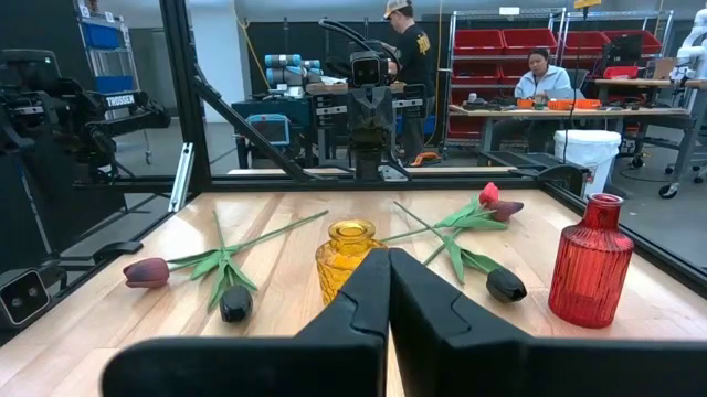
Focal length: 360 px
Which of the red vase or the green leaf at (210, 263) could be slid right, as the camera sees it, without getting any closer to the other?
the red vase
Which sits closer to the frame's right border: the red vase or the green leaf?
the red vase
